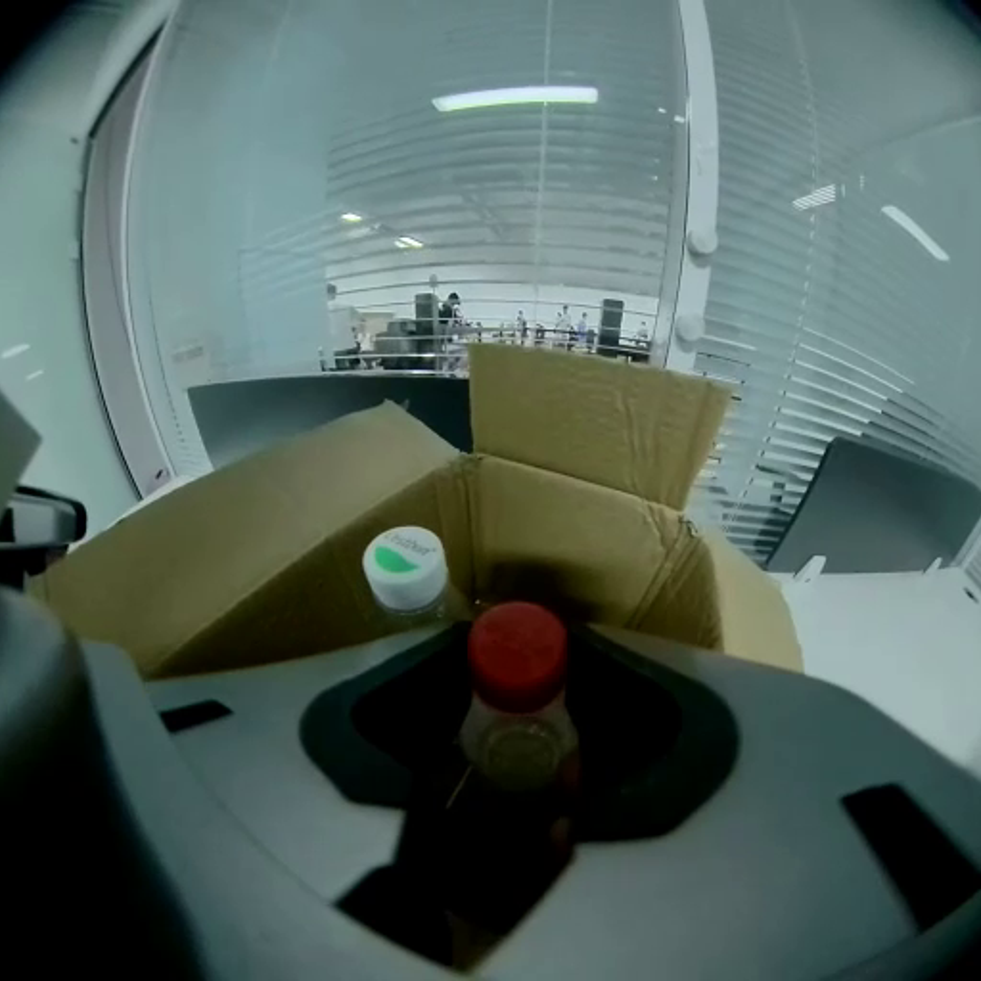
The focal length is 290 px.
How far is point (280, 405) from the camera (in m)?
0.373
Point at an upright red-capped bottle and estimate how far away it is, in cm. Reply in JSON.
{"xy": [518, 694], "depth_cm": 8.2}
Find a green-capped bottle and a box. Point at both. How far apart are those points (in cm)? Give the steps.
Green-capped bottle: pixel (403, 573), depth ≈ 10.4 cm
Box: pixel (267, 537), depth ≈ 12.6 cm
Gap in the image plane ≈ 9.1 cm
Depth gap = 12.6 - 10.4 = 2.2 cm
Distance = √(gap in the image plane² + depth gap²) = √(9.1² + 2.2²) = 9.4 cm
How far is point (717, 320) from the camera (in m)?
0.262
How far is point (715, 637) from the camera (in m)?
0.109
